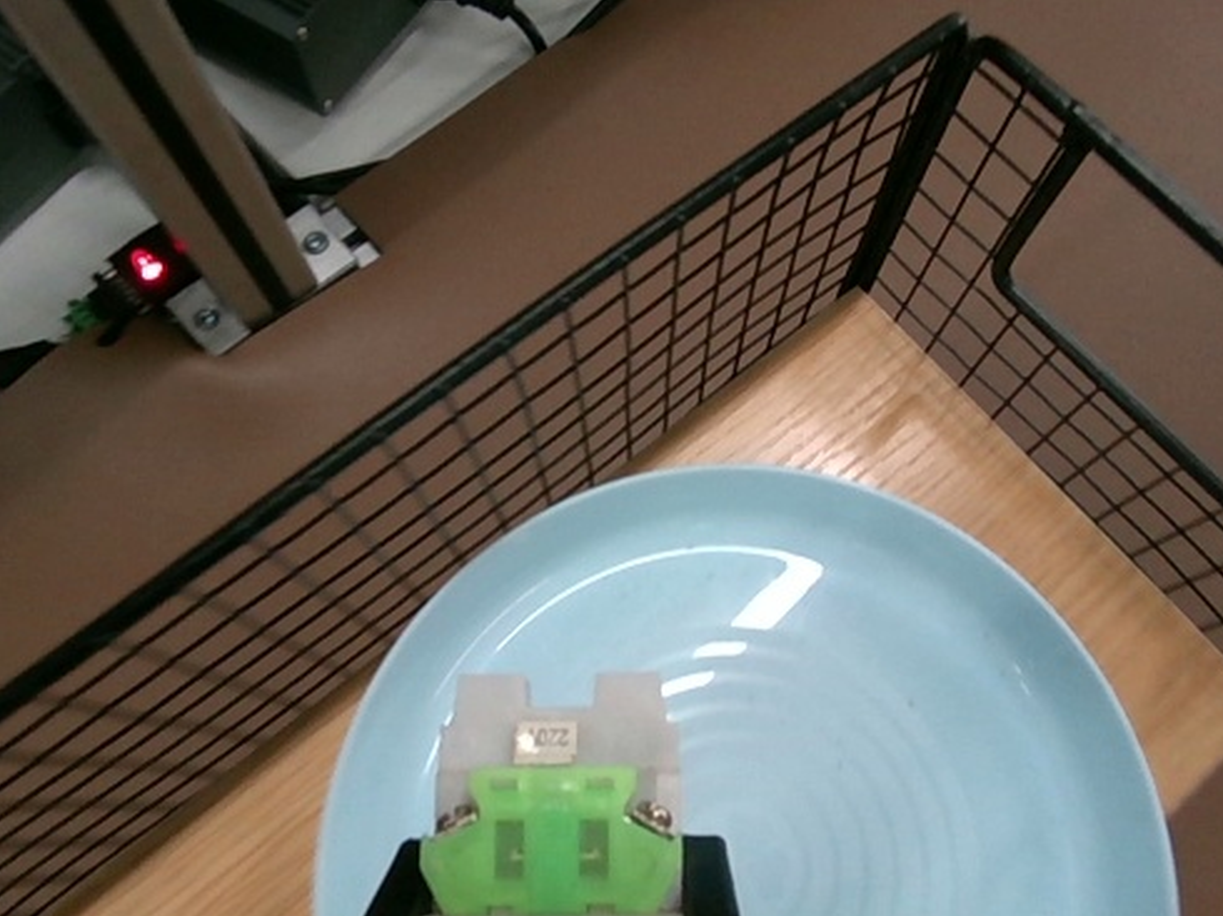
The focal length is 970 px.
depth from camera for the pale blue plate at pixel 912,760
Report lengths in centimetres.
23.1 cm.
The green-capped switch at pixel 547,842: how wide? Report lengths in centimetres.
Just about 2.1 cm.
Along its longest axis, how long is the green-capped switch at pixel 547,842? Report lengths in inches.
My estimate is 1.5 in.
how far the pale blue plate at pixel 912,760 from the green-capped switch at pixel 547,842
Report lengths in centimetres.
It's about 12.1 cm.
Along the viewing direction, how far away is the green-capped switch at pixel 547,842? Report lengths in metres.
The depth is 0.141 m.
